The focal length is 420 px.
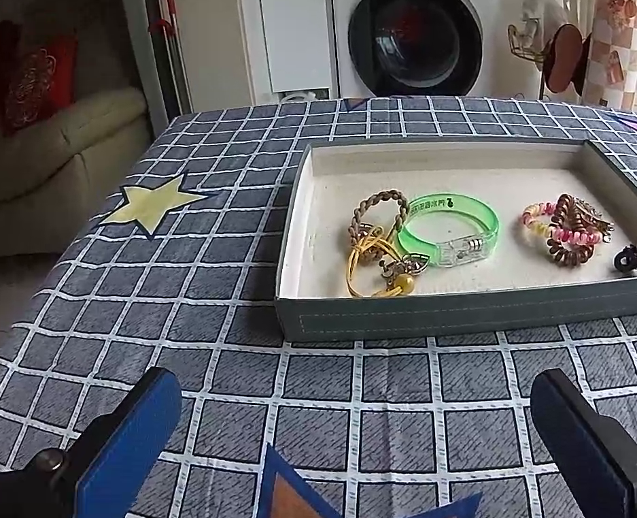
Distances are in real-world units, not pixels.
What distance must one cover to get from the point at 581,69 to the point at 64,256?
1426mm

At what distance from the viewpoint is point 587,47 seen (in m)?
0.985

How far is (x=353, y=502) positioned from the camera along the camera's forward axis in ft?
0.557

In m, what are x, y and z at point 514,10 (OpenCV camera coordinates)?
(0.694, -0.906, 1.211)

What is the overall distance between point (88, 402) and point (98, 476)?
192 millimetres

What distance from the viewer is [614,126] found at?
0.465m

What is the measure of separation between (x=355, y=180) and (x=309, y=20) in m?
1.252

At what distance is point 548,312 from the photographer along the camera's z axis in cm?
22.3

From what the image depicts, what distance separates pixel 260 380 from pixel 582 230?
254 mm

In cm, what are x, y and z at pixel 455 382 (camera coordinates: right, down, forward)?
(7.3, 6.7, 21.2)

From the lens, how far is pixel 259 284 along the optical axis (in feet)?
0.968

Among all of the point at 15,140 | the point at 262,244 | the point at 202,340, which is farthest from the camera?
the point at 15,140

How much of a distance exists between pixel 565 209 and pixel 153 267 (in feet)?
1.065

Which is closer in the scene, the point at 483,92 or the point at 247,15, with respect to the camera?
the point at 247,15

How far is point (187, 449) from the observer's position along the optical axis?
199 mm

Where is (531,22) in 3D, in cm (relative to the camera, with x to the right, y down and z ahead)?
(71.4, -81.3, 113.9)

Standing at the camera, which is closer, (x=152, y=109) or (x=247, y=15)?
(x=247, y=15)

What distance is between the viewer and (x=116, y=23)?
4.188 feet

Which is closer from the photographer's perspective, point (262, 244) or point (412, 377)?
point (412, 377)

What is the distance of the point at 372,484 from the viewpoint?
0.176 m

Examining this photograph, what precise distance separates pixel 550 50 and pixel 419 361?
132.8 centimetres

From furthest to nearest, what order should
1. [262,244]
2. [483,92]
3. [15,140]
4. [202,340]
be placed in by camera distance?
[483,92]
[15,140]
[262,244]
[202,340]

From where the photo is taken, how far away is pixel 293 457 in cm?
19.1
